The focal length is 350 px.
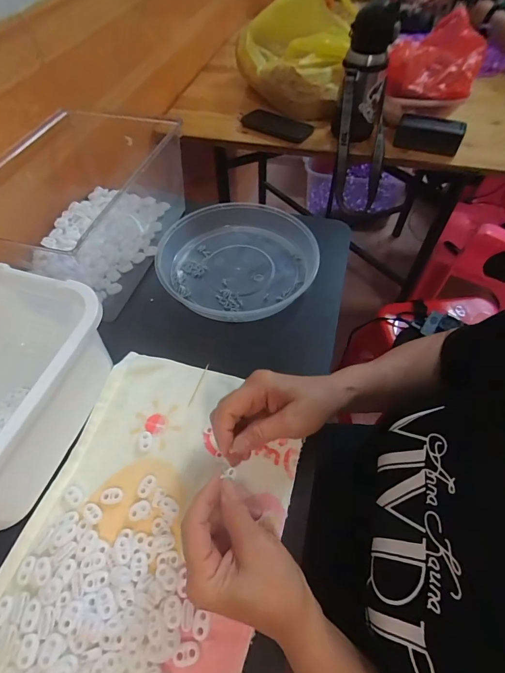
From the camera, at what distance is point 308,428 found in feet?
1.028

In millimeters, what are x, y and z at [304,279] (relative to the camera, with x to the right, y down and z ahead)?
(77, -85, 525)

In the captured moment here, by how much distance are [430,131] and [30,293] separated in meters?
0.830

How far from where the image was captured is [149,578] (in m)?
0.309

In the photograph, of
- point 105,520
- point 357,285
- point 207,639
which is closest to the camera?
point 207,639

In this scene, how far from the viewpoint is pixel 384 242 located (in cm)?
179.8

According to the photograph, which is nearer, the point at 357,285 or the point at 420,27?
the point at 420,27

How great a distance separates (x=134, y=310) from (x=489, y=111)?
937 millimetres

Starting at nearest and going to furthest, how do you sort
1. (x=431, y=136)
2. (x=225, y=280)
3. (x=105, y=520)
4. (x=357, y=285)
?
(x=105, y=520) → (x=225, y=280) → (x=431, y=136) → (x=357, y=285)

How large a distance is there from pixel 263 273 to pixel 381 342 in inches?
22.77

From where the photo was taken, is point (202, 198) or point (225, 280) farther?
point (202, 198)

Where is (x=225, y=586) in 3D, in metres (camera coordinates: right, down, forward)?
(-0.018, 0.172, 0.242)

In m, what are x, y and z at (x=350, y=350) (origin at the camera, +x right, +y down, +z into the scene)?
(0.279, 0.039, 1.011)

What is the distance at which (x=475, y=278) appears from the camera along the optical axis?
1168 mm

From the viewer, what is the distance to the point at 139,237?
1.899 feet

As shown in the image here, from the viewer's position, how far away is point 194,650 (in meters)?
0.289

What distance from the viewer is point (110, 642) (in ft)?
0.942

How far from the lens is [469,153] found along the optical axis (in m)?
0.751

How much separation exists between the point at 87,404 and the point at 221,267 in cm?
27.6

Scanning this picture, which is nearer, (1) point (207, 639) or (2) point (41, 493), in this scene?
(1) point (207, 639)

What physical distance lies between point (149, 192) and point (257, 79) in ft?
1.543

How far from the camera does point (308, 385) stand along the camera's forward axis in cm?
33.3

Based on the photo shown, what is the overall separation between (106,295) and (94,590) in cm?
36.0
